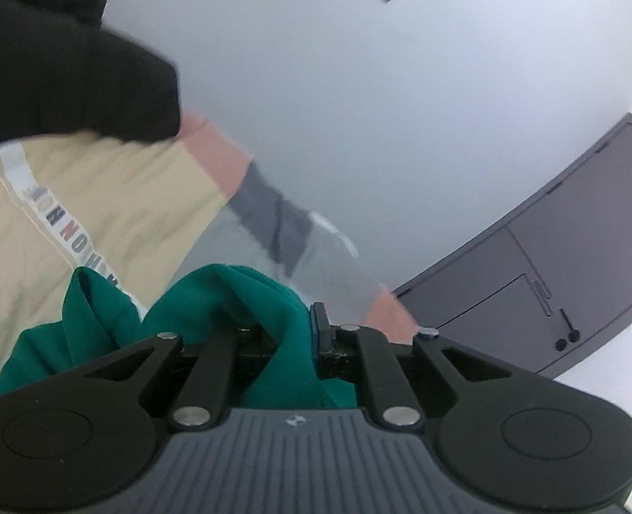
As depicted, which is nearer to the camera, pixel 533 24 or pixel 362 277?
pixel 362 277

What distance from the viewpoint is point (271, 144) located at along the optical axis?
153.3 centimetres

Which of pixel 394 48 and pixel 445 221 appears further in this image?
pixel 445 221

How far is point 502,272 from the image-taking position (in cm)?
158.0

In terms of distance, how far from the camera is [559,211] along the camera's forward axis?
4.853ft

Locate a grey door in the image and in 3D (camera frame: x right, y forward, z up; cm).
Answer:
(584, 238), at (123.0, 128.8, 6.0)

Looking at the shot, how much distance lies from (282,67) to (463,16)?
0.796 meters

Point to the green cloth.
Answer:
(231, 295)

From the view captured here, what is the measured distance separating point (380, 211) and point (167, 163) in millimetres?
1409

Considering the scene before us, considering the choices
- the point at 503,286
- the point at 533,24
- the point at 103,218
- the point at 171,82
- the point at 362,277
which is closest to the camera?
the point at 103,218

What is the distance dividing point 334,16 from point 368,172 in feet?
2.380

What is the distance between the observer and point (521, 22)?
3.582 ft

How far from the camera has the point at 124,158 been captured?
0.384 m

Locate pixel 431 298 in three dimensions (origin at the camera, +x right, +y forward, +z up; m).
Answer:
(0.623, 1.856, -0.227)

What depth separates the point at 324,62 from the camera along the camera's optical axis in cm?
128.8

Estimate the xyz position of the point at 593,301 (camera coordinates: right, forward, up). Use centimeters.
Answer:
(112.4, 110.7, -19.8)

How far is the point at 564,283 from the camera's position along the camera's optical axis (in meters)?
1.271

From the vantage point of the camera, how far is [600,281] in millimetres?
1122

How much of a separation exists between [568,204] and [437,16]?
109.9cm
